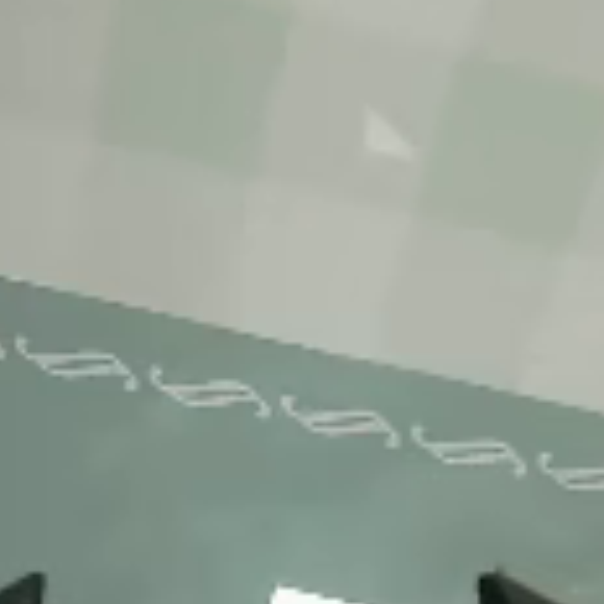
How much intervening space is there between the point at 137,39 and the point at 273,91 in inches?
1.35

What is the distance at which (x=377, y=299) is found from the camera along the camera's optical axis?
31.2 centimetres

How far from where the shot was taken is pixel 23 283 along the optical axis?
30.8 cm

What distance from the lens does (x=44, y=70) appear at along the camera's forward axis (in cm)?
28.8

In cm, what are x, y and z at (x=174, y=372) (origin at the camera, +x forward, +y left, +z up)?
(31.8, 3.4, -1.9)

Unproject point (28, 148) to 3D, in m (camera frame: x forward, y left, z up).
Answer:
(0.295, 0.067, 0.038)

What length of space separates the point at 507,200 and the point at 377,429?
0.234 ft

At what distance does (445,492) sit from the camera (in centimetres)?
33.4

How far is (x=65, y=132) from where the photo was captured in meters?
0.29

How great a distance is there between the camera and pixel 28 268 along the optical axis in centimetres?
30.6

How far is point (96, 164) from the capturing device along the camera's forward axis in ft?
0.97

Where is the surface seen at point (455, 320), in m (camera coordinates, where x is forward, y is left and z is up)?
(0.315, -0.040, -0.005)

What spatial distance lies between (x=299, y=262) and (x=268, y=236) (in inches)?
0.42

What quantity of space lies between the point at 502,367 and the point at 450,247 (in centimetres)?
3.7

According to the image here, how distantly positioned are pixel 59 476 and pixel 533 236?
14.3 cm

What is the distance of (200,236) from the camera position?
305mm

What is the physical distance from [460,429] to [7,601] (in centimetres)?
17.5

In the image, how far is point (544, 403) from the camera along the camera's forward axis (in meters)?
0.33
